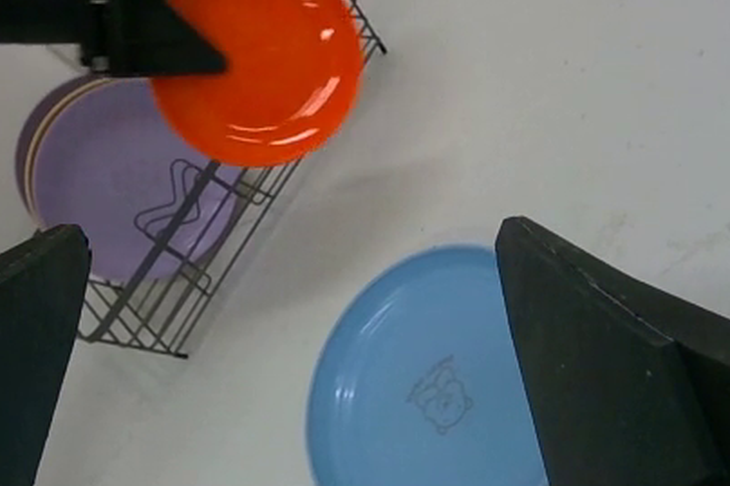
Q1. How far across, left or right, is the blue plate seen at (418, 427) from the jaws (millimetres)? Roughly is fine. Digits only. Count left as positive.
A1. -71

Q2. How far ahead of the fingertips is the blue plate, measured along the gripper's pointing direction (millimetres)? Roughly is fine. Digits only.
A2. 72

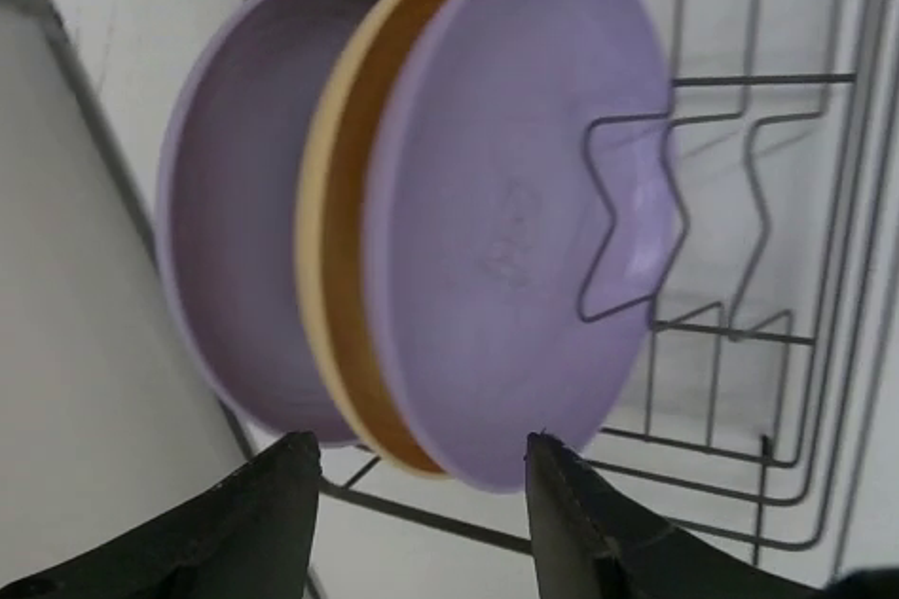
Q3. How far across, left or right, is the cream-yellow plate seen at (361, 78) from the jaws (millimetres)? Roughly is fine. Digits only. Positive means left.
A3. 18

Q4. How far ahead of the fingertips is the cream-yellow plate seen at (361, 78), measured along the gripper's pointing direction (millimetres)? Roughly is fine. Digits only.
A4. 115

